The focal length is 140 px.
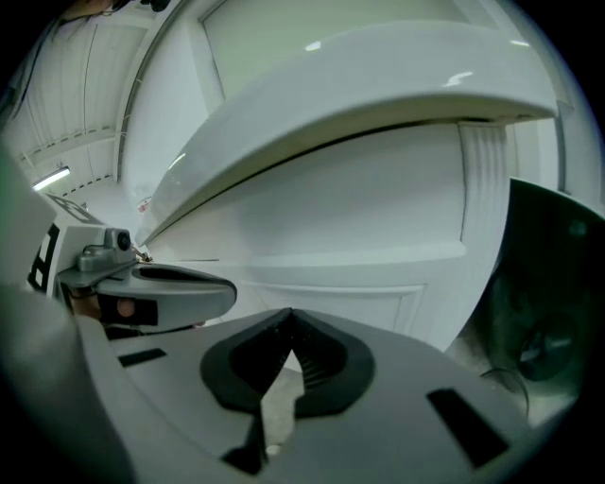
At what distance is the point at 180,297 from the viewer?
0.072 m
